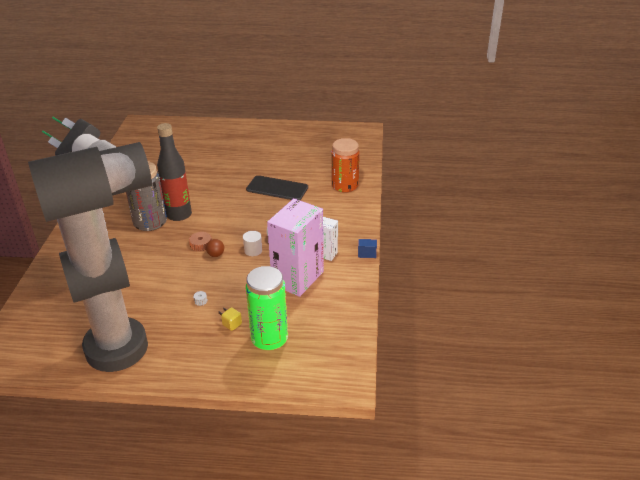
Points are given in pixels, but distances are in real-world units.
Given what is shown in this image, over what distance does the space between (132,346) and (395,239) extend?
1.612 metres

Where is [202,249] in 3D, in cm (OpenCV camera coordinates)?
(-25.8, 2.1, 150.0)

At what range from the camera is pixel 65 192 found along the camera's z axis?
92.5cm

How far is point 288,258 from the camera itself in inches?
52.54

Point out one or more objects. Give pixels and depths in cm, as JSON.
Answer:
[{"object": "jar", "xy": [345, 165], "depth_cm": 162.0}]

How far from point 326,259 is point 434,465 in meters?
0.785

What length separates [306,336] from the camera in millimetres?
1295

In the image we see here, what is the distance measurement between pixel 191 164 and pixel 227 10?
10.782ft

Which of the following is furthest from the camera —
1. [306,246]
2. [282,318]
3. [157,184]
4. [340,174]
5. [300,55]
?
[300,55]

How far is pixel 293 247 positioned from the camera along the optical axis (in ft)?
4.293

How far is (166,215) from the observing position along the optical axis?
5.247 ft

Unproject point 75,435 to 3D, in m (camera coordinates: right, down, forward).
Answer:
(-0.712, 0.569, 1.988)

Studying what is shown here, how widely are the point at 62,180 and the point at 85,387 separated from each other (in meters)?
0.446

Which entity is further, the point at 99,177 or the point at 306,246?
the point at 306,246

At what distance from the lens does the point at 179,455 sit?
1931 millimetres

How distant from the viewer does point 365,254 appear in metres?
1.470

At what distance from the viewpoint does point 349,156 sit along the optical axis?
161.0 centimetres

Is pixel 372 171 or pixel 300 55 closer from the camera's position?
pixel 372 171
